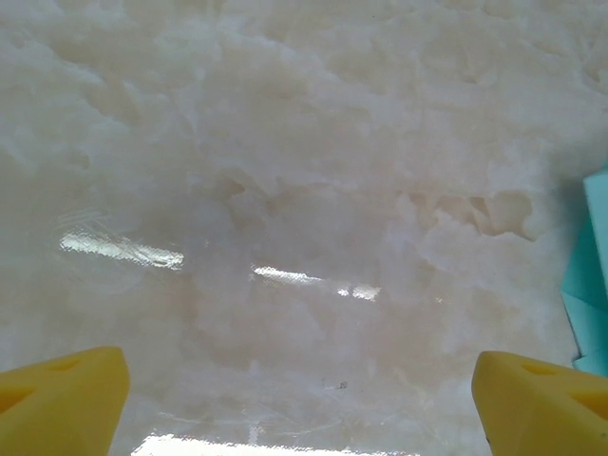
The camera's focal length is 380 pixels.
From the hand's current position, the plane seen at <594, 285> is to the right.
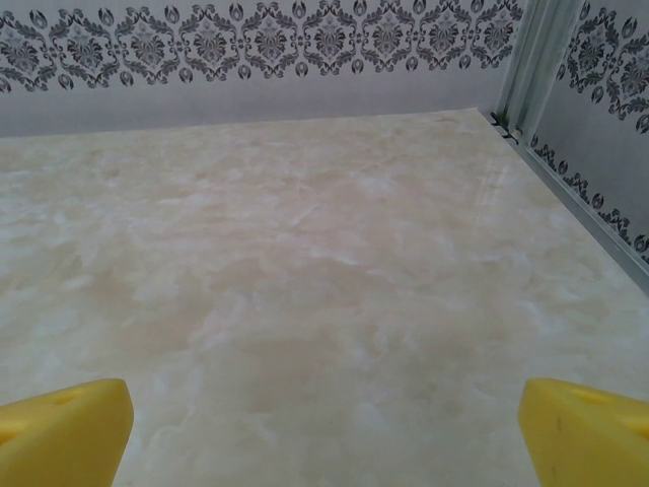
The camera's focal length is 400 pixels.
From the hand's current position, the post seen at <532, 61> is to the right.
